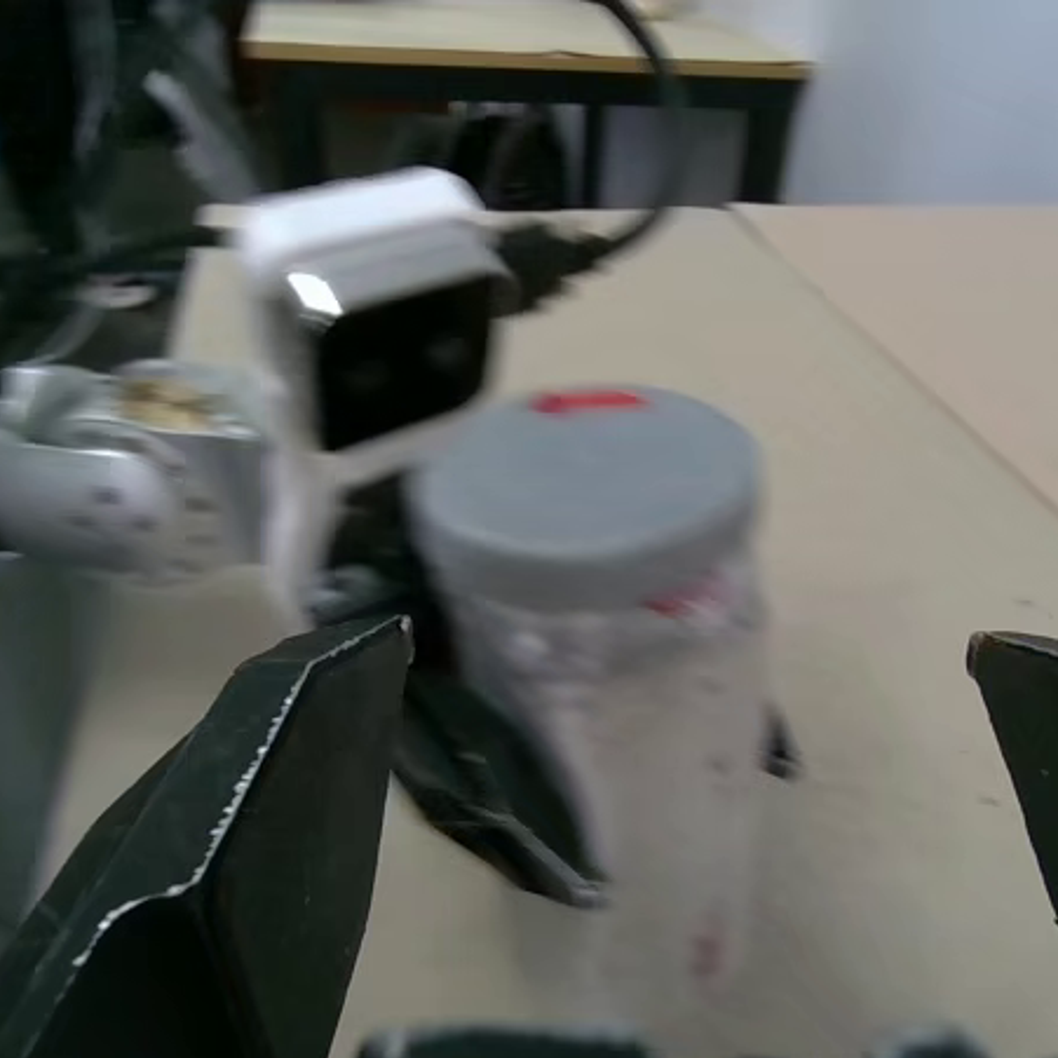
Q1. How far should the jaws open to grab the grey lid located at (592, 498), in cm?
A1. 5.1 centimetres wide.

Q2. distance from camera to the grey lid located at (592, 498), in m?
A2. It's about 0.132 metres away.

